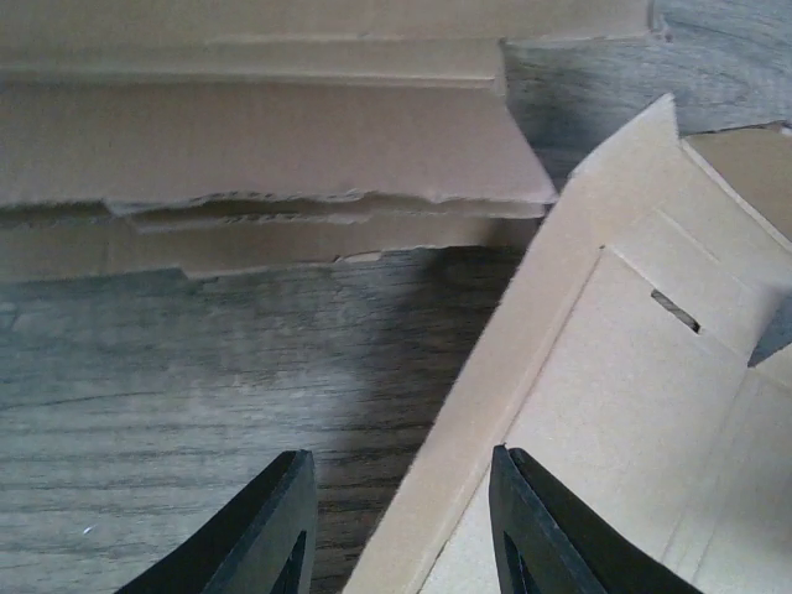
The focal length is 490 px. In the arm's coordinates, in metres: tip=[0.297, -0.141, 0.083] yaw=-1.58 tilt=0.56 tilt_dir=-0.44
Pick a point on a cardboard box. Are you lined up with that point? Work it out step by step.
Cardboard box: pixel (606, 368)
Spot straight below the gripper: (347, 416)
Gap right in the picture ~ 0.103 m
Gap up in the picture ~ 0.014 m
Picture right, in the arm's axes = (cos(yaw), sin(yaw)) = (cos(-1.58), sin(-1.58)) = (-0.009, -1.000)
Picture up, in the arm's axes = (-sin(yaw), cos(yaw)) = (1.000, -0.009)
Move = gap right * picture right + gap up * picture up = 0.103 * (-0.009, -1.000) + 0.014 * (1.000, -0.009) = (0.013, -0.103) m
Target = tip + move = (0.297, -0.141) + (0.013, -0.103) = (0.310, -0.244) m
Distance to move = sqrt(0.013**2 + (-0.103)**2) = 0.104 m
Lined up (within 0.02 m)? 0.104 >= 0.02, so no
